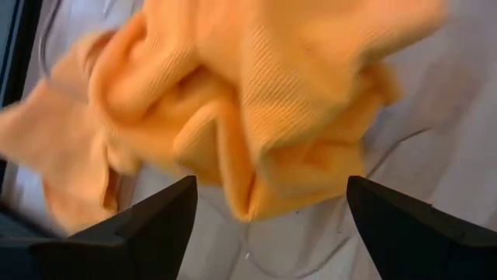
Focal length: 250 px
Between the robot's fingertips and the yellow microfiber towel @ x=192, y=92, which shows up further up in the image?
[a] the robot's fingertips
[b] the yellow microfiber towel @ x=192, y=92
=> b
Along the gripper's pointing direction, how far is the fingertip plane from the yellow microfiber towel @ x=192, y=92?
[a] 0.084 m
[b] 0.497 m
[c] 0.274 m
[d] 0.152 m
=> a
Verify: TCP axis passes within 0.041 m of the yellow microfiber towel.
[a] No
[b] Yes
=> a
